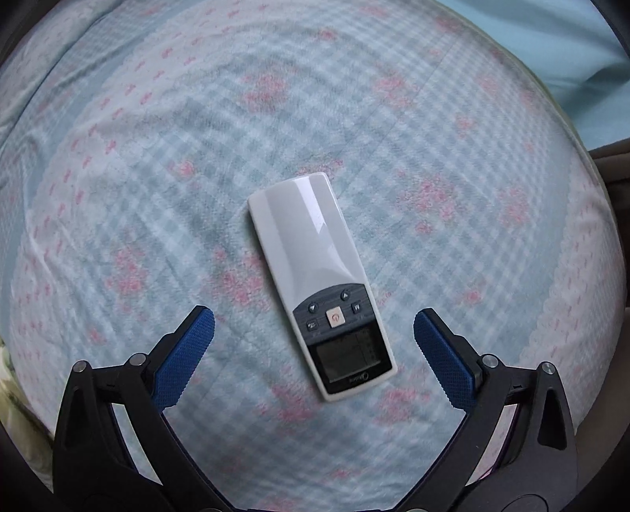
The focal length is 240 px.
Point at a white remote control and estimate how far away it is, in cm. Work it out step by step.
Position in the image: (311, 256)
Edge pixels: (281, 301), (364, 270)
Span in pixels = sqrt((364 - 281)^2 + (301 - 270)^2) = 89 px
Physical span ≈ 5.6 cm
Distance = focal length * physical span / span in pixels = 240 * 5.6 / 89 = 15.1 cm
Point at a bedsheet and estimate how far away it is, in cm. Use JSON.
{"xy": [473, 199], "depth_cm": 18.0}
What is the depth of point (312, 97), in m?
0.179
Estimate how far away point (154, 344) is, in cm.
14.9
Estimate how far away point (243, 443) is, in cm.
14.4
